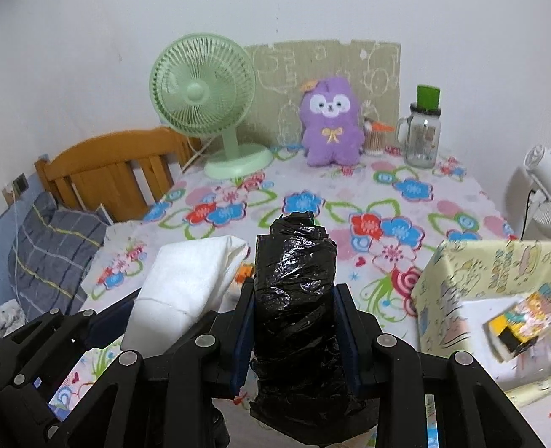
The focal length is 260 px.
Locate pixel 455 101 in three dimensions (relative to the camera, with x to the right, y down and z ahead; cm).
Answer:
(46.7, -32.7, 50.9)

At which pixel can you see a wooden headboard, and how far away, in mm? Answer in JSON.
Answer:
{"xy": [115, 164], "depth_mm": 779}

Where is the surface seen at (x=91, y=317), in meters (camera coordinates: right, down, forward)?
(-0.101, 0.050, 0.108)

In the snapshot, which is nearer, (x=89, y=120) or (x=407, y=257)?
(x=407, y=257)

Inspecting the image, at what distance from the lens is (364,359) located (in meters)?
0.066

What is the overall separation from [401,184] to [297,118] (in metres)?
0.326

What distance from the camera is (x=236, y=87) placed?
420 mm

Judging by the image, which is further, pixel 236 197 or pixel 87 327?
pixel 236 197

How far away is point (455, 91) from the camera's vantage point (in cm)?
49.2

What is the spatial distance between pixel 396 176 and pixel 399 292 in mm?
301

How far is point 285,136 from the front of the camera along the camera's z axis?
674 millimetres

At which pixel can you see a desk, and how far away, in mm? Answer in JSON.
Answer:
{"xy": [444, 198], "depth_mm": 409}

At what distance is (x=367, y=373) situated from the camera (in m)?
0.062

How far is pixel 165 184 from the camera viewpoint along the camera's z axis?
2.623 ft

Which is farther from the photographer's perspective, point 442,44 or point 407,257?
point 442,44

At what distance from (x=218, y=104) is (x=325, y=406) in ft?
1.558

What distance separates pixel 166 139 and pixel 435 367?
0.788m

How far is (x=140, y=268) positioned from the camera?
37.1 centimetres

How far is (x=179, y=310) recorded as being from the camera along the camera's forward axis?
4.51 inches
